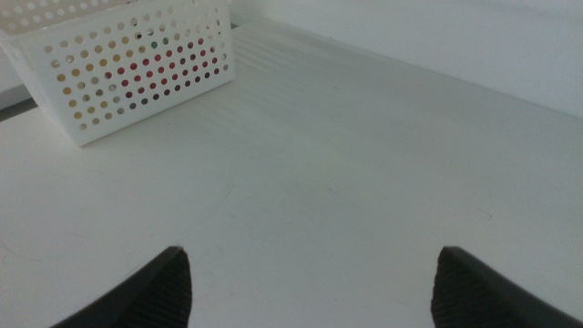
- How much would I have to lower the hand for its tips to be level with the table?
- ~19.3 cm
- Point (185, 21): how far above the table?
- ~11.4 cm
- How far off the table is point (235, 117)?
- ~0.0 cm
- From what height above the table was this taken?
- ~29.3 cm
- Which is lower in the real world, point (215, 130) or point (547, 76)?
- point (215, 130)
